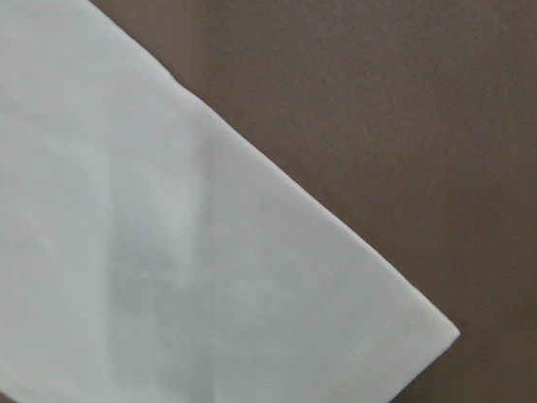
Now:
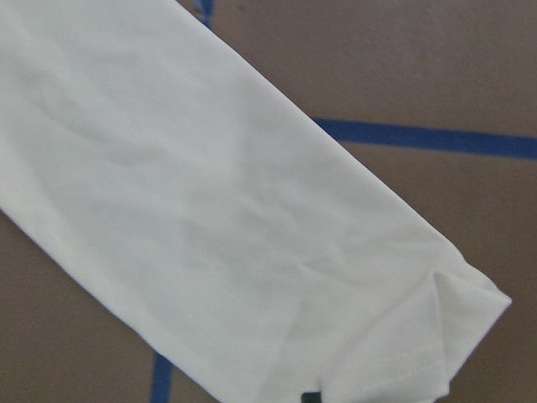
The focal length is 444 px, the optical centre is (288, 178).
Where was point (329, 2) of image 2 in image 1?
out of view
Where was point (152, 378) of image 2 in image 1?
out of view
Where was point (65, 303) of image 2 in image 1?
out of view
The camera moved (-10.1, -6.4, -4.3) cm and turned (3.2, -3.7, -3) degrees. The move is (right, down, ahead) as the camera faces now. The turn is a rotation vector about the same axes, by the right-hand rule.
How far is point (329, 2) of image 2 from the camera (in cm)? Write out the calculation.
Same point in image 1: out of view, so can't triangulate
Depth ≈ 22.0 cm
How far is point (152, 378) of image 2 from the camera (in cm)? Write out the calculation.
Same point in image 1: out of view, so can't triangulate
Depth ≈ 22.1 cm
